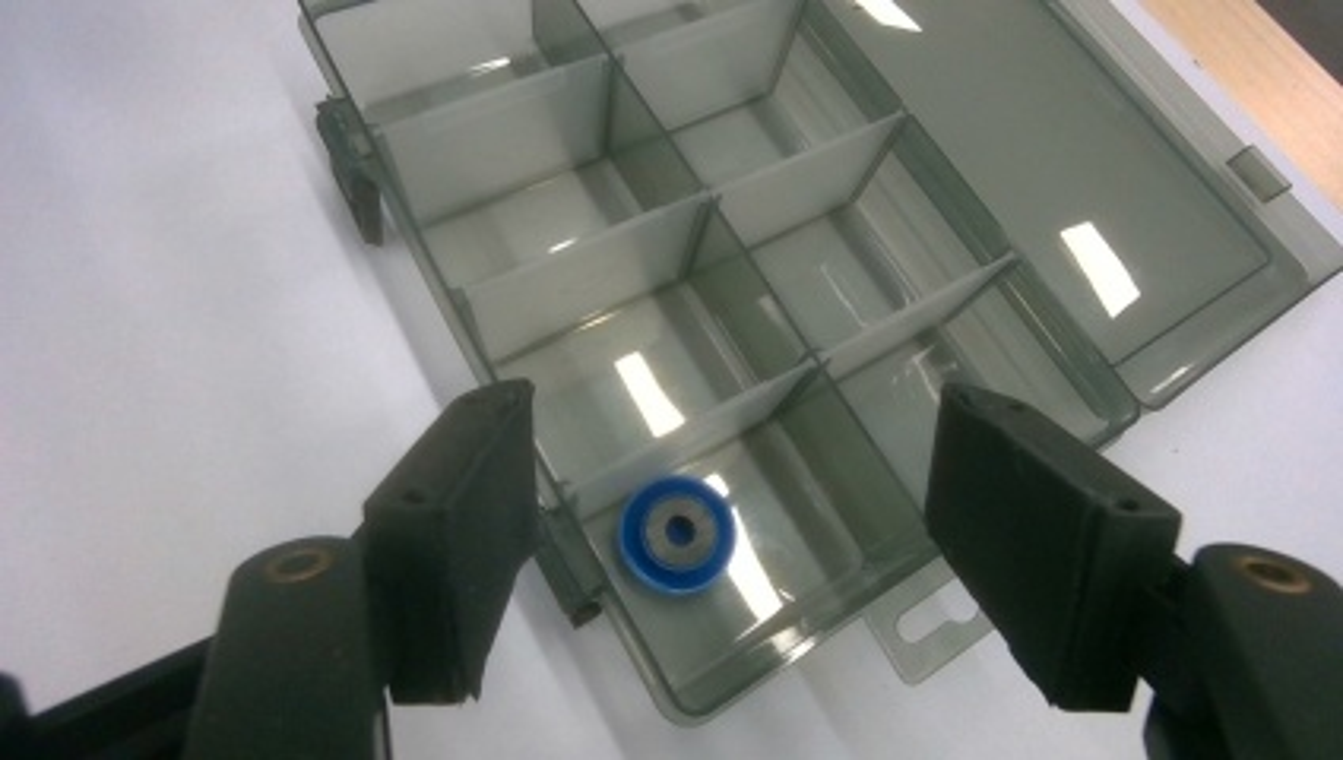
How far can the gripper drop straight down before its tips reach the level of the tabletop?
7.5 cm
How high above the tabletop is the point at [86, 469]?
0.0 cm
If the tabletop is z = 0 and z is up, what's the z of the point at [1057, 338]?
3.3 cm
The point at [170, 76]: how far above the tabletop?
0.0 cm
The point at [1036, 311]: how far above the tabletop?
3.3 cm
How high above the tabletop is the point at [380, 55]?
2.1 cm
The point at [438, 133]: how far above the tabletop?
3.5 cm
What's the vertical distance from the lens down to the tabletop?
18.0 cm
